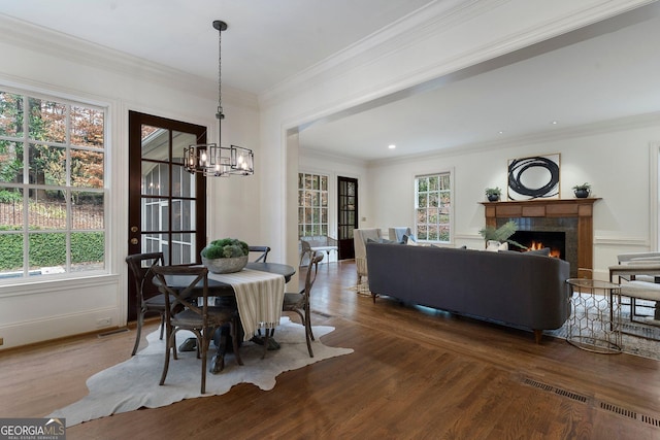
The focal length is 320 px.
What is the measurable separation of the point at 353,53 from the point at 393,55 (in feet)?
1.48

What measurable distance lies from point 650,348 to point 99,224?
543 centimetres

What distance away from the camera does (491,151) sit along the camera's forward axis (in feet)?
23.3

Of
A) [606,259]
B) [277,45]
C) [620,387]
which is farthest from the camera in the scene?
[606,259]

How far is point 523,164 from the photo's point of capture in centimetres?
664

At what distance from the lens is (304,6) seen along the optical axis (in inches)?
102

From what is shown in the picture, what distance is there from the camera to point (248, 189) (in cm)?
445

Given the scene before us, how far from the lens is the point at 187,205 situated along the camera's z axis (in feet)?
13.1

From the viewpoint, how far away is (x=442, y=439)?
5.58 feet

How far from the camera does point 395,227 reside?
8.88 meters

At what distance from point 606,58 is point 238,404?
473 centimetres

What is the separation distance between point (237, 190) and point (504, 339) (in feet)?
11.7

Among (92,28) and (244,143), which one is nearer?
(92,28)

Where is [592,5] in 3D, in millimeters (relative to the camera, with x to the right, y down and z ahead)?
(1620, -1324, 1970)

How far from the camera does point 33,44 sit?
116 inches

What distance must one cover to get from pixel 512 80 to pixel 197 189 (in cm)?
413

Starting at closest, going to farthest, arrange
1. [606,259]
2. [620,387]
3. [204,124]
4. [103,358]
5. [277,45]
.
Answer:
[620,387] < [103,358] < [277,45] < [204,124] < [606,259]

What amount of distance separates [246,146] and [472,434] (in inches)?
157

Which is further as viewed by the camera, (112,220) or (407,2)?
(112,220)

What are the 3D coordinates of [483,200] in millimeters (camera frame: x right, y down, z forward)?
(3483, -446, 7258)

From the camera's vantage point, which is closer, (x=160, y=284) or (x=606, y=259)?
(x=160, y=284)

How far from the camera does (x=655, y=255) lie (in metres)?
4.12

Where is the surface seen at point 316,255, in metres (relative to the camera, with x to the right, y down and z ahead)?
(-0.13, 0.32, 2.91)
